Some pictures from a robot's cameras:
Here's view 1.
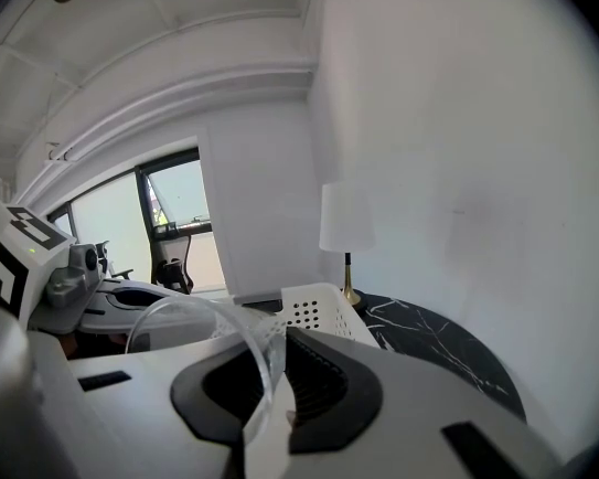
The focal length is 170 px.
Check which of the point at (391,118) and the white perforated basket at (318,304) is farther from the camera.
The point at (391,118).

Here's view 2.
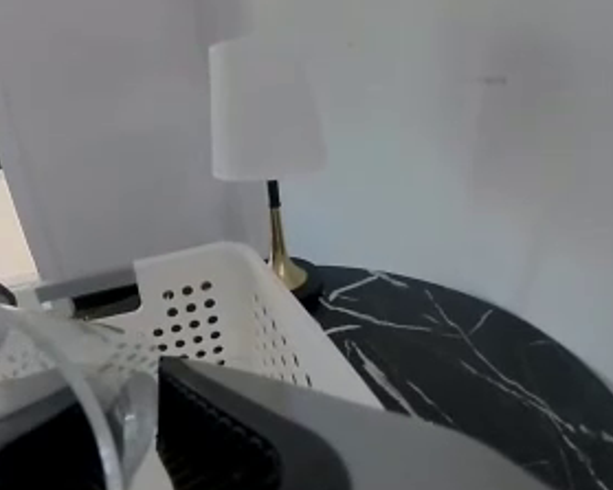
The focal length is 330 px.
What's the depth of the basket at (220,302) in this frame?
26.1cm.

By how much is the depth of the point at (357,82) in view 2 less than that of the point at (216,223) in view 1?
81.2cm.

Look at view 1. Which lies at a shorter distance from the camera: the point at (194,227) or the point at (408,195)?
The point at (408,195).

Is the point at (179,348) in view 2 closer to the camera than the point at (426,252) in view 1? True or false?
True.

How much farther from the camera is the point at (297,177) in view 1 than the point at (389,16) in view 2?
96.7cm.

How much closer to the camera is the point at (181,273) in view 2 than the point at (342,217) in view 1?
16.4cm.

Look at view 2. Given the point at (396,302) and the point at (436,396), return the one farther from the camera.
The point at (396,302).

